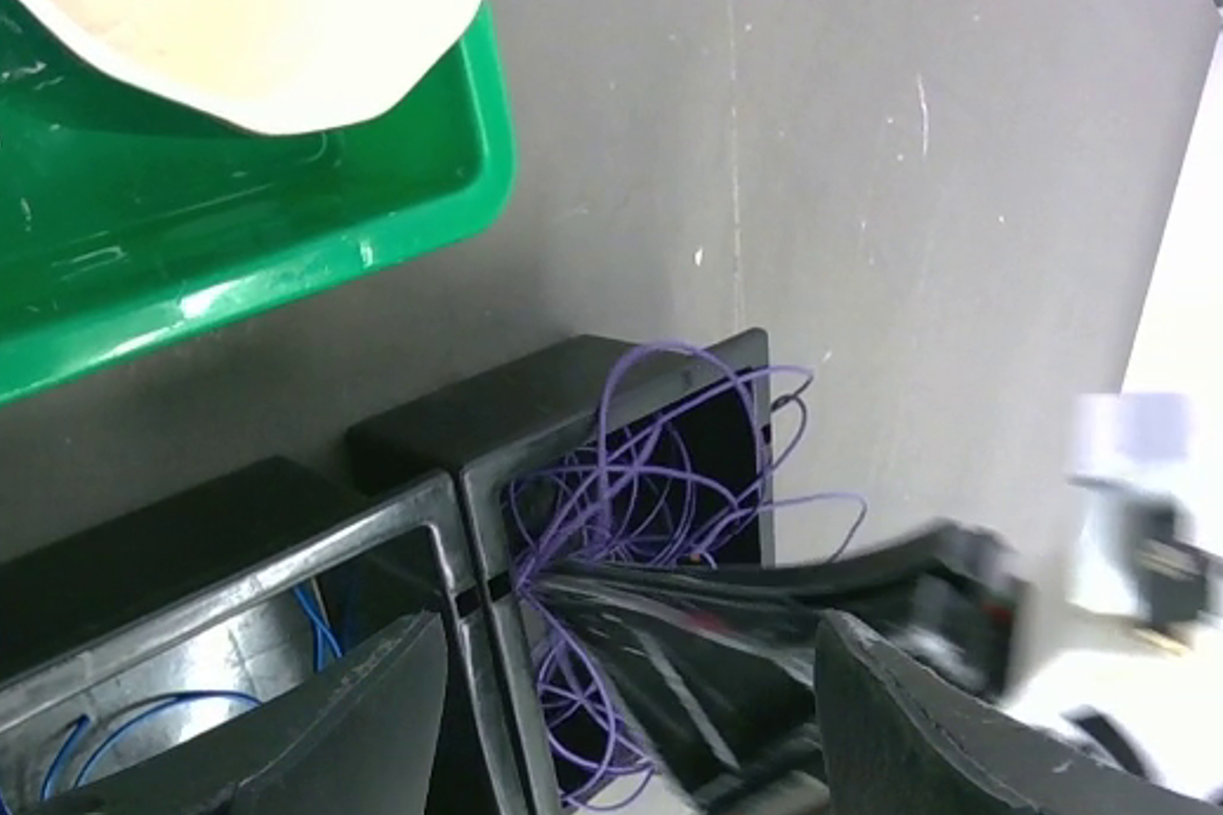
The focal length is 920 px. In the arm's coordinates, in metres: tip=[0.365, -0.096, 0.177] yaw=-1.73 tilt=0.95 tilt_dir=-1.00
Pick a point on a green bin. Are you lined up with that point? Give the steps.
Green bin: pixel (57, 222)
Spot straight below the gripper: (361, 529)
Gap right in the image ≈ -0.032 m
Gap up in the image ≈ 0.068 m
Image right, in the arm's axes = (cos(yaw), sin(yaw)) = (cos(-1.73), sin(-1.73)) = (-0.159, -0.987)
Image up, in the arm's axes = (-sin(yaw), cos(yaw)) = (0.987, -0.159)
Move = gap right * image right + gap up * image up = -0.032 * (-0.159, -0.987) + 0.068 * (0.987, -0.159) = (0.072, 0.021) m
New position = tip + move = (0.365, -0.096) + (0.072, 0.021) = (0.437, -0.075) m
Length of the move = sqrt(0.072^2 + 0.021^2) = 0.075 m
Lined up (within 0.02 m)? 0.075 >= 0.02, so no
